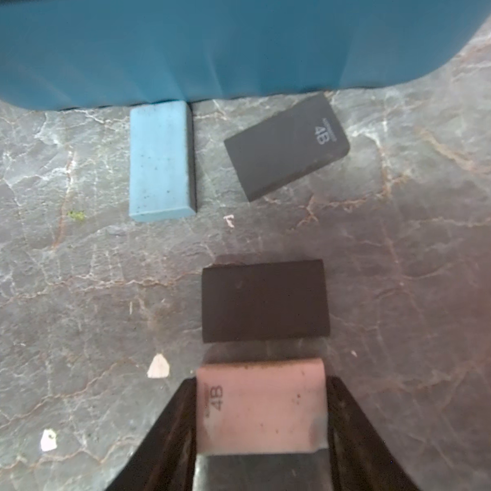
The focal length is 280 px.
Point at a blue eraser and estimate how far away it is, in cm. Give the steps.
Position in the image: (162, 190)
Endpoints: (157, 104), (163, 219)
Size in pixels = √((163 − 157)² + (219 − 104)²) = 115 px
Physical size ≈ 4.6 cm
Distance = focal length × physical size ÷ size in pixels = 280 × 4.6 ÷ 115 = 11.2 cm
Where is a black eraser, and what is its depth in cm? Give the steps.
Position in the image: (298, 140)
Endpoints: (236, 171), (338, 121)
Size in pixels = √((338 − 236)² + (171 − 121)²) = 114 px
Physical size ≈ 4.3 cm
Distance = focal length × physical size ÷ size in pixels = 280 × 4.3 ÷ 114 = 10.6 cm
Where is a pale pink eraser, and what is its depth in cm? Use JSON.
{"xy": [260, 403], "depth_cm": 8.9}
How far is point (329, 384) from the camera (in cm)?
8.9
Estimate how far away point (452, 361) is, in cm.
9.6
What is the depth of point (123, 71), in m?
0.098
